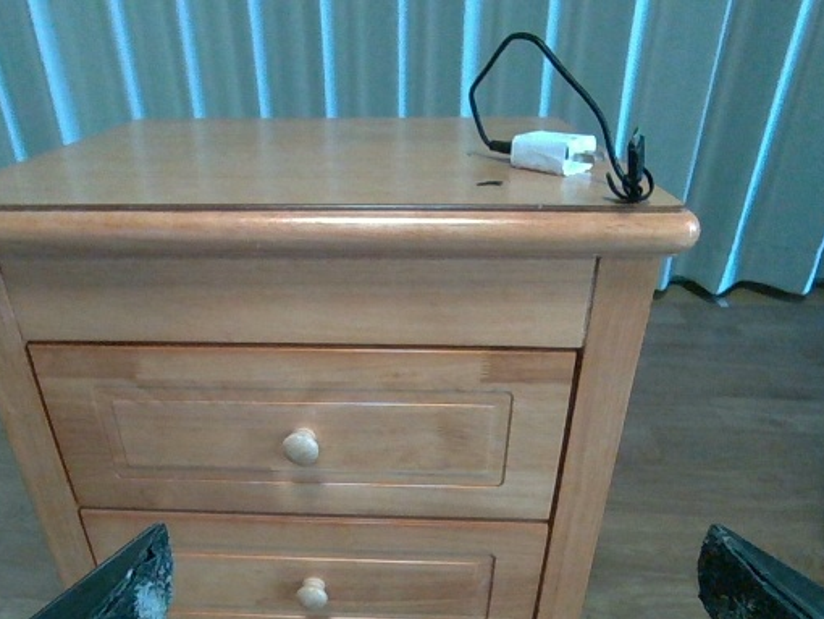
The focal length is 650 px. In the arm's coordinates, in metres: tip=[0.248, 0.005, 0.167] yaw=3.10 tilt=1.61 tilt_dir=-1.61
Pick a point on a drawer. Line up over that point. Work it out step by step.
Drawer: at (411, 432)
Where the gripper would land: below the picture
Offset right in the picture ≈ 0.013 m
Offset up in the picture ≈ 0.312 m
Picture right, in the arm's axes = (cos(yaw), sin(yaw)) = (cos(3.10), sin(3.10)) = (-0.999, 0.042)
Picture up, in the arm's axes = (-sin(yaw), cos(yaw)) = (-0.042, -0.999)
Move = offset right * picture right + offset up * picture up = 0.013 * (-0.999, 0.042) + 0.312 * (-0.042, -0.999) = (-0.026, -0.311) m
Target = tip + move = (0.248, 0.005) + (-0.026, -0.311) = (0.222, -0.306) m
Distance to move = sqrt((-0.026)^2 + (-0.311)^2) = 0.312 m
Lined up to begin with (within 0.02 m)? 0.312 >= 0.02, so no
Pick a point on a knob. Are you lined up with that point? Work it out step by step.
Knob: at (299, 445)
Where the gripper would land: below the picture
Offset right in the picture ≈ -0.064 m
Offset up in the picture ≈ 0.298 m
Picture right, in the arm's axes = (cos(yaw), sin(yaw)) = (cos(3.10), sin(3.10)) = (-0.999, 0.042)
Picture up, in the arm's axes = (-sin(yaw), cos(yaw)) = (-0.042, -0.999)
Move = offset right * picture right + offset up * picture up = -0.064 * (-0.999, 0.042) + 0.298 * (-0.042, -0.999) = (0.051, -0.300) m
Target = tip + move = (0.248, 0.005) + (0.051, -0.300) = (0.299, -0.295) m
Distance to move = sqrt(0.051^2 + (-0.300)^2) = 0.304 m
Lined up (within 0.02 m)? 0.304 >= 0.02, so no
